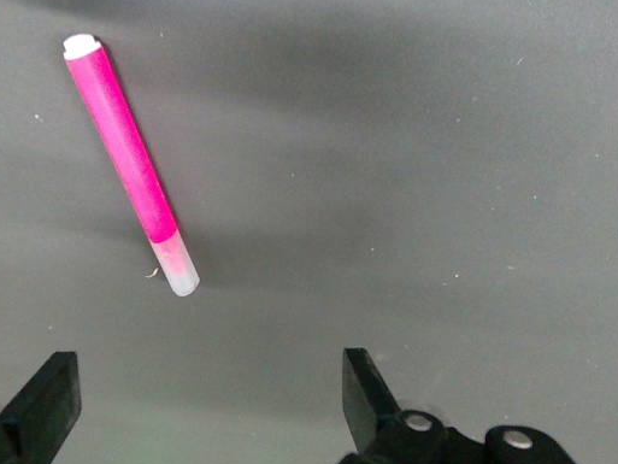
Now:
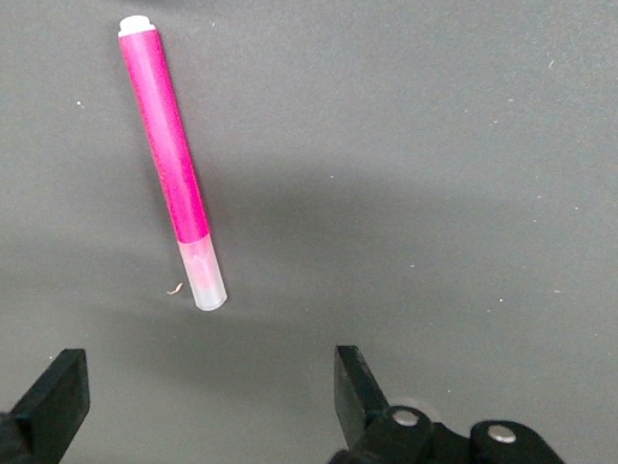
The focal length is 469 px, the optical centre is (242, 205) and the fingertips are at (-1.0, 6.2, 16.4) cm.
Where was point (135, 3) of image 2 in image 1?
[78, 15]
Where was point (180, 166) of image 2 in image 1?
[142, 178]
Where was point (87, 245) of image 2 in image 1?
[66, 239]
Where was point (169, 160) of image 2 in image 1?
[130, 173]
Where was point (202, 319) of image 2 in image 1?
[181, 300]
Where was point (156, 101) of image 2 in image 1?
[111, 121]
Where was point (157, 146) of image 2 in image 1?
[117, 160]
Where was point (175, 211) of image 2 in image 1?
[142, 216]
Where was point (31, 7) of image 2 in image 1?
out of view
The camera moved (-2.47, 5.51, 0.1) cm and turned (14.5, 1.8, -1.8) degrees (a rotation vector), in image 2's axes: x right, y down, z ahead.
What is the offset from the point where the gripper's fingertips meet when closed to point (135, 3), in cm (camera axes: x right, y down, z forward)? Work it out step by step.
Match in image 1: (78, 15)
Lens distortion: small
With the camera's turn undone = (78, 15) rotated by (-14.5, -1.8, 1.8) degrees = (77, 137)
Shift in y = 137 − 3 = 134 px
Pixels from centre = 137 − 205 = -68 px
Depth = (focal length × move down − pixels from centre × move ahead) ÷ shift = (469 × 5.51 − (-68) × 0.1) ÷ 134 = (2584.19 − (-6.8)) ÷ 134 = 2590.99 ÷ 134 = 19.3 cm
Right of the camera = (x − centre x) × depth ÷ focal length = (135 − 242) × 19.3 ÷ 469 = -4.4 cm
Down from the camera = (y − centre y) × depth ÷ focal length = (3 − 205) × 19.3 ÷ 469 = -8.3 cm
Offset = (right, down, depth) − fingertips = (-4.4, -8.3, 19.3) − (-1.0, 6.2, 16.4) = (-3.4, -14.5, 2.9) cm
Is that point where the fingertips would close? no
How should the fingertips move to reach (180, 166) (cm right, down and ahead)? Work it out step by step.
Match in image 1: (142, 178)
Lens distortion: small
With the camera's turn undone = (142, 178) rotated by (-14.5, -1.8, 1.8) degrees = (124, 295)
Shift in y = 295 − 166 = 129 px
Pixels from centre = 295 − 205 = 90 px
Depth = (focal length × move down − pixels from centre × move ahead) ÷ shift = (469 × 5.51 − 90 × 0.1) ÷ 129 = (2584.19 − 9) ÷ 129 = 2575.19 ÷ 129 = 20.0 cm
Right of the camera = (x − centre x) × depth ÷ focal length = (180 − 242) × 20.0 ÷ 469 = -2.6 cm
Down from the camera = (y − centre y) × depth ÷ focal length = (166 − 205) × 20.0 ÷ 469 = -1.7 cm
Offset = (right, down, depth) − fingertips = (-2.6, -1.7, 20.0) − (-1.0, 6.2, 16.4) = (-1.6, -7.9, 3.6) cm
Is that point where the fingertips would close? no
